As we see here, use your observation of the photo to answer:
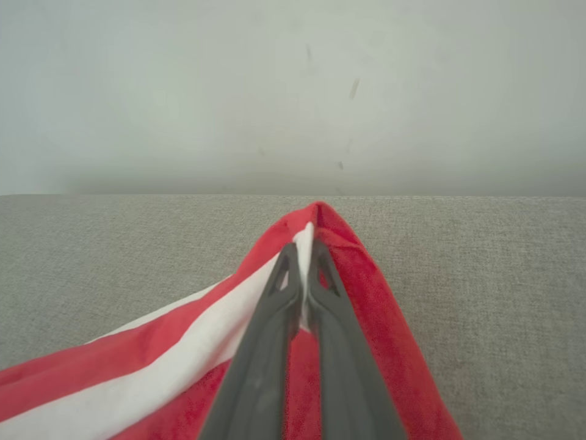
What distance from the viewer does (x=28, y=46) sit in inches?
13.52

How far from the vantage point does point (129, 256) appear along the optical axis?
20.5 cm

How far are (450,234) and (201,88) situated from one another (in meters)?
0.286

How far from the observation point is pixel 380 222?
16.4 cm

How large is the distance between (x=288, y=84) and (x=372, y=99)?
79 millimetres

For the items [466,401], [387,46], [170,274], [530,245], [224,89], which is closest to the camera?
[466,401]

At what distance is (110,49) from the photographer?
0.319m

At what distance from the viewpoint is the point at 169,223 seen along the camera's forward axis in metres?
0.218

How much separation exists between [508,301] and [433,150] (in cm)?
21.6

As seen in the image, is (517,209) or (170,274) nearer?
(517,209)

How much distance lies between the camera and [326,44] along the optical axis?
255 millimetres

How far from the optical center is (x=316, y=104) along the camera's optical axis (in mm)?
299

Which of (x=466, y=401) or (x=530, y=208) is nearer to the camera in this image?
(x=466, y=401)

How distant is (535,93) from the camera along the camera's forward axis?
229mm

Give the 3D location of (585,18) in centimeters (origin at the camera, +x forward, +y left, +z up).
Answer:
(18.5, -19.3, 13.5)

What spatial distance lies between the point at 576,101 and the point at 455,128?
0.091 meters

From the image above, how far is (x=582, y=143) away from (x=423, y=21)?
0.176 meters

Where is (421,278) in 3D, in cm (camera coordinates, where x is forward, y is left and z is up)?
(13.4, -5.9, -2.7)

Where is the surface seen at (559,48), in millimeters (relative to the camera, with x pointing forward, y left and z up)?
(203, -190, 123)

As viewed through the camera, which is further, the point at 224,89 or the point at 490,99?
the point at 224,89

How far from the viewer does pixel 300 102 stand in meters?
0.304

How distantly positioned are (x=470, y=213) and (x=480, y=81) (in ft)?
0.494

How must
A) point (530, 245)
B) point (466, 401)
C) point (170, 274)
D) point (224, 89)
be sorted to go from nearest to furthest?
point (466, 401)
point (530, 245)
point (170, 274)
point (224, 89)
